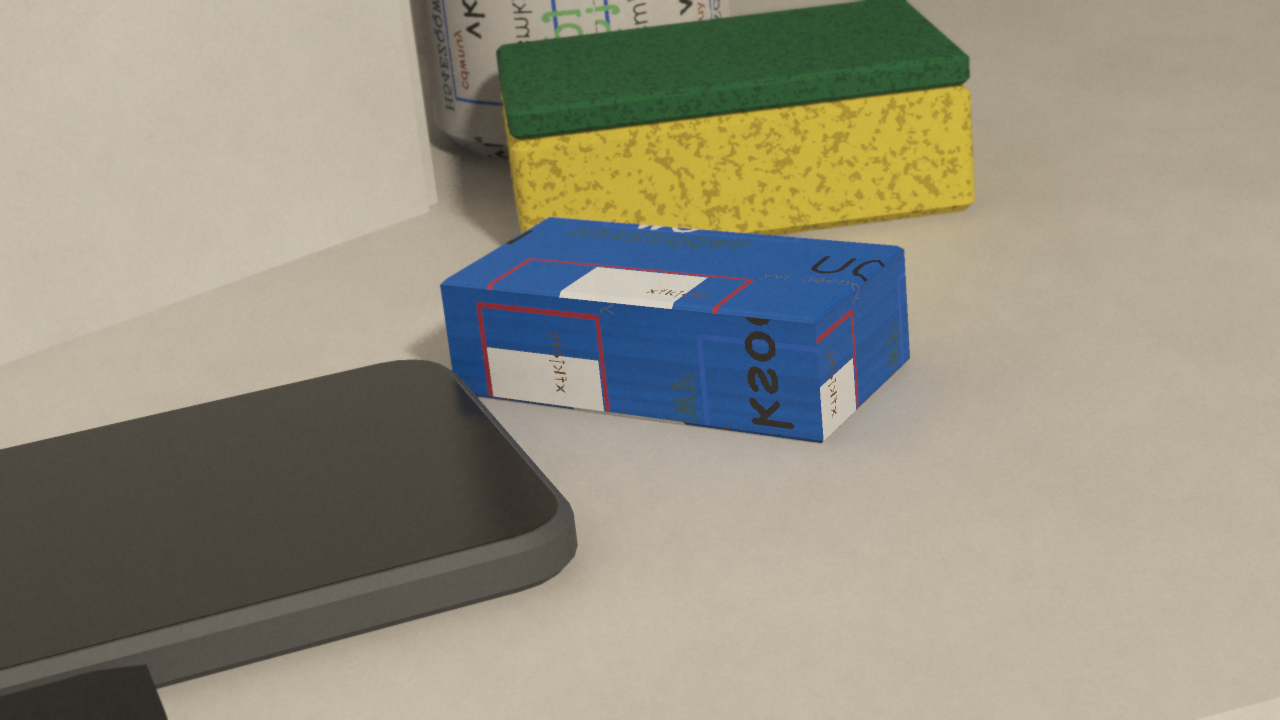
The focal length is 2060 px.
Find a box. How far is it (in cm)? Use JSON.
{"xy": [681, 325], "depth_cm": 31.7}
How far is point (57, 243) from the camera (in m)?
0.38
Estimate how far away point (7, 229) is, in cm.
37.7
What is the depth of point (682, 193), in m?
0.40
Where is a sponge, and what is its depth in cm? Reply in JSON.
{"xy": [743, 121], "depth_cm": 39.5}
